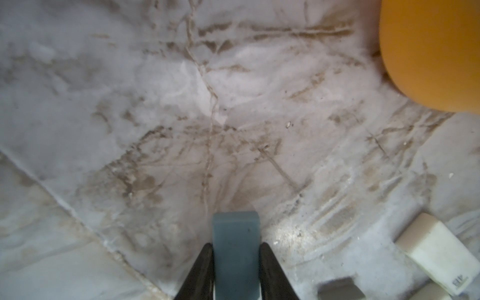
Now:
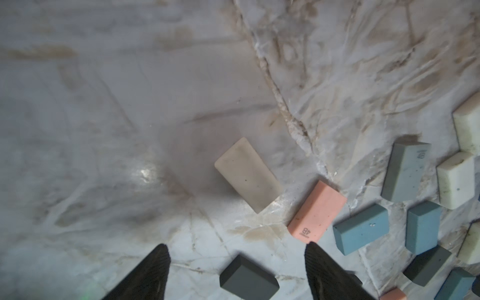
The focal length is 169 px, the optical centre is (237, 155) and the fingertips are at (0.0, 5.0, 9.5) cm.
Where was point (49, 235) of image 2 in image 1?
out of view
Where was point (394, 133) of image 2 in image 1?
[314, 282]
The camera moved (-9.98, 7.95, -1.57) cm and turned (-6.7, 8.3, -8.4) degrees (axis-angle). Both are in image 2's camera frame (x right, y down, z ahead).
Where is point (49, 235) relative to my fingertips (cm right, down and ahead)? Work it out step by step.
Match in image 1: out of view, so can't triangulate
Depth ≈ 10.4 cm
Right of the camera ≈ -11.6 cm
Down from the camera ≈ 4.6 cm
From the fingertips = (right, down, depth) - fingertips = (-11.6, 4.6, 10.4) - (0.0, 5.0, 9.5) = (-11.6, -0.4, 0.9) cm
Between the fingers? no
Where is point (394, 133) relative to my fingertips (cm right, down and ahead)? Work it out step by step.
Match in image 1: (314, 282)
Lens distortion: small
Corrected for the turn = (314, 282) rotated by (6.7, -8.3, 8.4) degrees = (266, 256)
Shift in x = 266 - 394 = -128 px
Pixels from centre = 266 - 237 = 29 px
Depth = (focal length · move right - pixels from centre · move ahead) / shift = (169 · (-9.98) - 29 · (-1.57)) / (-128) = (-1686.62 - (-45.53)) / (-128) = -1641.09 / (-128) = 12.8 cm
Right of the camera = (x - centre x) · depth / focal length = (394 - 237) · 12.8 / 169 = 11.9 cm
Down from the camera = (y - centre y) · depth / focal length = (133 - 155) · 12.8 / 169 = -1.7 cm
From the fingertips = (right, down, depth) - fingertips = (11.9, -1.7, 12.8) - (0.0, 5.0, 9.5) = (11.9, -6.7, 3.3) cm
Between the fingers? no
